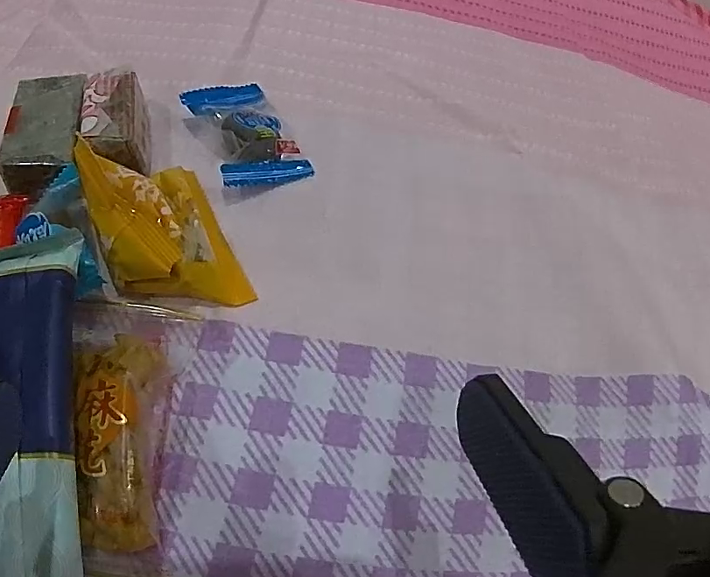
I want to know how far the point at (54,478) is from the camera. (in inches) Tell me briefly.
In camera coordinates, the point at (54,478) has a depth of 5.1 inches.
What's the depth of the point at (354,383) in this frame (inches)? Tell me briefly.
The estimated depth of the point at (354,383) from the camera is 7.8 inches.
How far off is the point at (84,509) from whoever took this picture (inches)? Tell me briefly.
The depth of the point at (84,509) is 5.5 inches.
From where this photo was taken, how far away is the point at (263,274) (inches)? Tell me briefly.
Relative to the camera, the point at (263,274) sits at a depth of 8.4 inches.
What is the depth separation between the point at (432,485) and the point at (53,73), the farther of the two (inches)? Tell me briefly.
Measured from the camera, the point at (53,73) sits behind the point at (432,485) by 2.5 inches.
